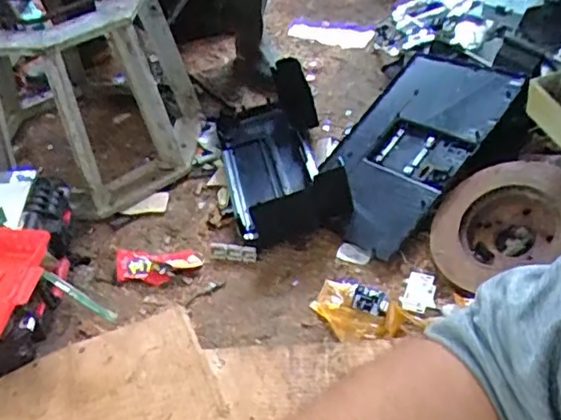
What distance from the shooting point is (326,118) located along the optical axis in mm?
1285

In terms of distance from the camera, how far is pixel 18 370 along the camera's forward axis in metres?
0.900

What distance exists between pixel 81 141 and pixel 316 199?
432 millimetres

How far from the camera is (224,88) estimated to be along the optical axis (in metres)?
1.346

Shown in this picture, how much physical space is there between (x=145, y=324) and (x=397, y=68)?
2.385 ft

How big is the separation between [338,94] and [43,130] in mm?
656

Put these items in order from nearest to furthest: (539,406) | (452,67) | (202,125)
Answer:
(539,406), (452,67), (202,125)

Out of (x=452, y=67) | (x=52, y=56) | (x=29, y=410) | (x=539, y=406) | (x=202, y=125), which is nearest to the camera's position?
(x=539, y=406)

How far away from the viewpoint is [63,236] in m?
1.017

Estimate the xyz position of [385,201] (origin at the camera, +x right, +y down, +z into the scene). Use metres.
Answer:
(0.183, -0.015, 1.041)

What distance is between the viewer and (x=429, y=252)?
0.992 m

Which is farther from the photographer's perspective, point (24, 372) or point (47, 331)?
point (47, 331)

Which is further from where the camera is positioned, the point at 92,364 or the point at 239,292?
the point at 239,292

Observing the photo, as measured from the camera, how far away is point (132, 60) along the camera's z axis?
3.399 ft

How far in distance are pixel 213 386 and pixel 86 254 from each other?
39.1 cm

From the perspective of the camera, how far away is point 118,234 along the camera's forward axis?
1105mm

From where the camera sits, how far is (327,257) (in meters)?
1.035

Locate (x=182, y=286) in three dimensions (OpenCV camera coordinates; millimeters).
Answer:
(-171, 134, 1027)

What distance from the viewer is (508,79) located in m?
1.029

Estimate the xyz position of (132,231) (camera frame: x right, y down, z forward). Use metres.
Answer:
(-0.277, 0.041, 1.106)

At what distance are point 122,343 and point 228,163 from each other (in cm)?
44.4

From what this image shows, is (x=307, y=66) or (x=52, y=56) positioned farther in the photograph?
(x=307, y=66)

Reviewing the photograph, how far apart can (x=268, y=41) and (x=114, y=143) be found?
429mm
